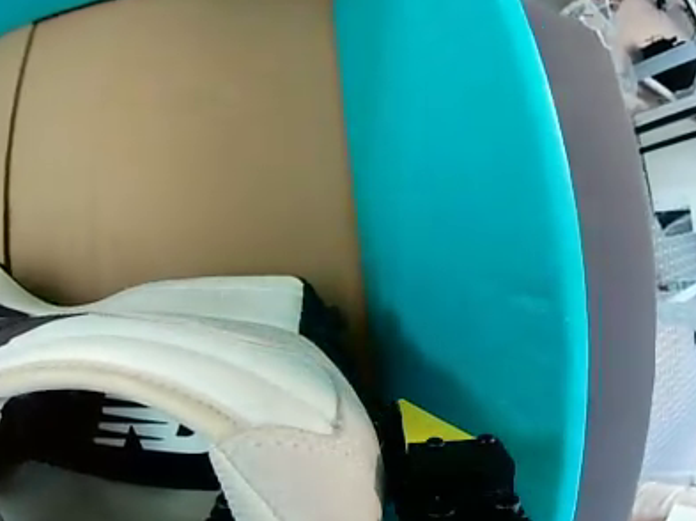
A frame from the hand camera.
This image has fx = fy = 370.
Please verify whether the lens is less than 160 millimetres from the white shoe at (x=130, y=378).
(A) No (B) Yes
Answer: (B)
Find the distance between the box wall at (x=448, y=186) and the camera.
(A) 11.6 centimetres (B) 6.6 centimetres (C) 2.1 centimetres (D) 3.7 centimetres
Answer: (A)
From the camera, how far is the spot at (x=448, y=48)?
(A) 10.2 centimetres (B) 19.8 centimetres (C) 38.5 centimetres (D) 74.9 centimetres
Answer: (A)
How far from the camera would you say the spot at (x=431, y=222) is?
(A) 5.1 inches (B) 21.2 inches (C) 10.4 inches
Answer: (A)
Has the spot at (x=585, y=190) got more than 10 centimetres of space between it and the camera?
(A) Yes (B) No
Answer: (A)
